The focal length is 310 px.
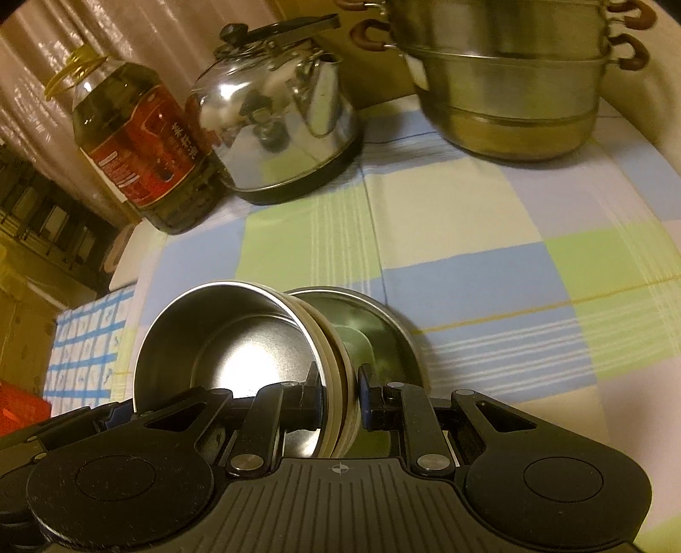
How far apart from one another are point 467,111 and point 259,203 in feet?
0.989

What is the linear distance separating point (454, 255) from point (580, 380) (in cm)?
16.7

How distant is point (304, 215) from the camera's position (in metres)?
0.395

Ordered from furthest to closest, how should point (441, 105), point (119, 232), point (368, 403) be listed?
1. point (119, 232)
2. point (441, 105)
3. point (368, 403)

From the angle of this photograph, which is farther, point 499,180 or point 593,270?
point 499,180

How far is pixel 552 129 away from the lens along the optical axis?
0.257 meters

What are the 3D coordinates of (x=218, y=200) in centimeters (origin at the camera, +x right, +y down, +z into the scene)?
(-19.6, -15.5, 48.1)

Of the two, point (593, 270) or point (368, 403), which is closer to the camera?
point (368, 403)

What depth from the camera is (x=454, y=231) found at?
0.307 meters

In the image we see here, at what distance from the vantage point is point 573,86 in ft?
0.680

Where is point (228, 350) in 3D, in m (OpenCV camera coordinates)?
(-0.062, 0.032, 0.171)

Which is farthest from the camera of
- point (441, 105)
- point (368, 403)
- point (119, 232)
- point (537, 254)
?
point (119, 232)

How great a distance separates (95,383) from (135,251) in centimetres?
63.6

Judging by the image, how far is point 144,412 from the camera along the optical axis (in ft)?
0.436

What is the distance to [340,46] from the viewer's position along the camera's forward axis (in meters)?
0.367

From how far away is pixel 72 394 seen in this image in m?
0.821

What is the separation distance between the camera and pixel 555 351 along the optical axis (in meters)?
0.215

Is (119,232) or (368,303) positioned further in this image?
(119,232)

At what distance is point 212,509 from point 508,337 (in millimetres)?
254

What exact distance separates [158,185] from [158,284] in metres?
0.150

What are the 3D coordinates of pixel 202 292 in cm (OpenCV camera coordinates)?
(-6.6, -0.1, 14.6)

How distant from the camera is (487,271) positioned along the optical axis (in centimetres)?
27.3

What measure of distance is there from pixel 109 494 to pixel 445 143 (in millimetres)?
458
